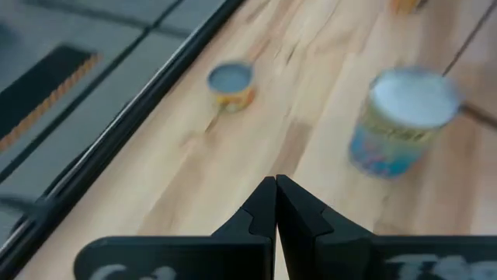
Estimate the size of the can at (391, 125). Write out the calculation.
Physical size ~ 11.3 cm
Edge pixels: (358, 166), (434, 73)
Size in the image = sqrt((434 - 358)**2 + (166 - 73)**2) = 120 px
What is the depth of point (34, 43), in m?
1.99
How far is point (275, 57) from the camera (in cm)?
39.1
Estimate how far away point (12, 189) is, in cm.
129.1
